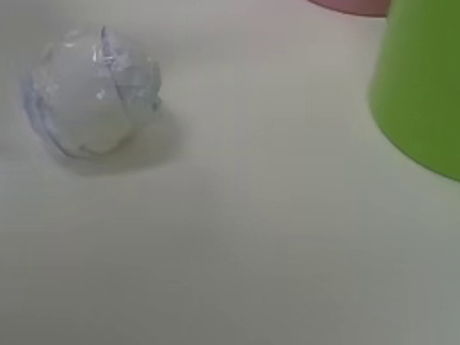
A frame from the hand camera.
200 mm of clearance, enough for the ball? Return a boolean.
True
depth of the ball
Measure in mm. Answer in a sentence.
I'd estimate 372 mm.
